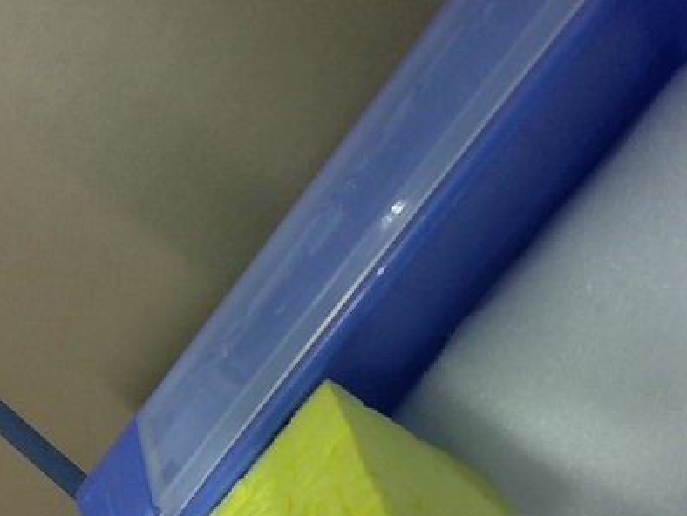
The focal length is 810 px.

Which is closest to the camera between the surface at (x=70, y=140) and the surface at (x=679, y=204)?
surface at (x=679, y=204)

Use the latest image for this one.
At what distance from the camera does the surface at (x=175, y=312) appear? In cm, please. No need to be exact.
26

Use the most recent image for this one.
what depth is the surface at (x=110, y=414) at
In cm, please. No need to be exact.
26

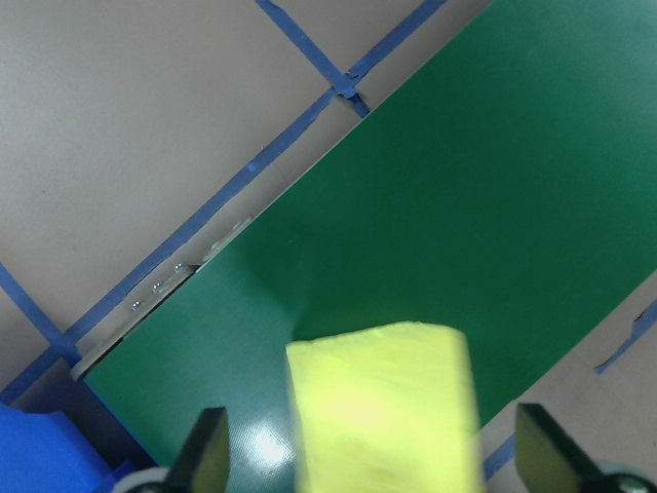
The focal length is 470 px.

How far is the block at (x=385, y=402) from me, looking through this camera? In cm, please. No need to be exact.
21

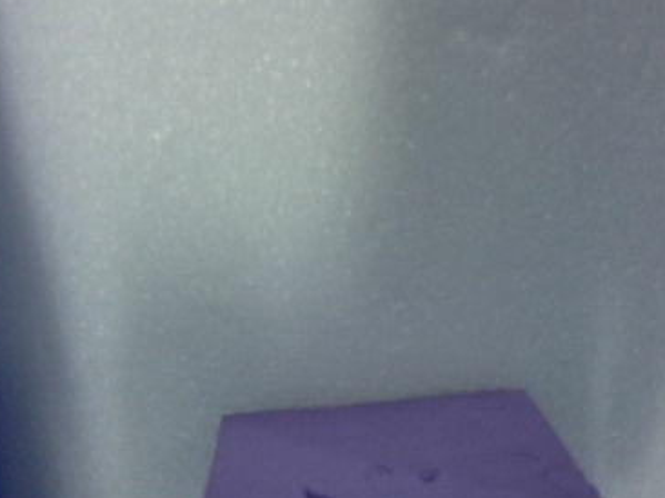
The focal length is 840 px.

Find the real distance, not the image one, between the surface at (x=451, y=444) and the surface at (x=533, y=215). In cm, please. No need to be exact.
5

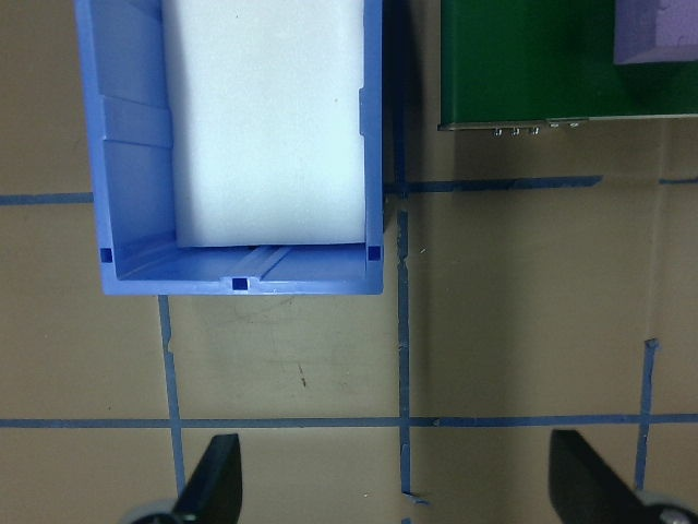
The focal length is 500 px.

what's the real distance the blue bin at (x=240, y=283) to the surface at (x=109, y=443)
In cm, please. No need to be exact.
31

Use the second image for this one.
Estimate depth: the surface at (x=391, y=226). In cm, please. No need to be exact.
23

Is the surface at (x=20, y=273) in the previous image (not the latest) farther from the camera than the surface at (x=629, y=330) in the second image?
no

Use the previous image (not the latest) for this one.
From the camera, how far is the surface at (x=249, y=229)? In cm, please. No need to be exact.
17

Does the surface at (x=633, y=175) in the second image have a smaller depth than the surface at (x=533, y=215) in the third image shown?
no

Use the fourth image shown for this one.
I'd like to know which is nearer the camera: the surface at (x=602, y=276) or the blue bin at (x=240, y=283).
blue bin at (x=240, y=283)

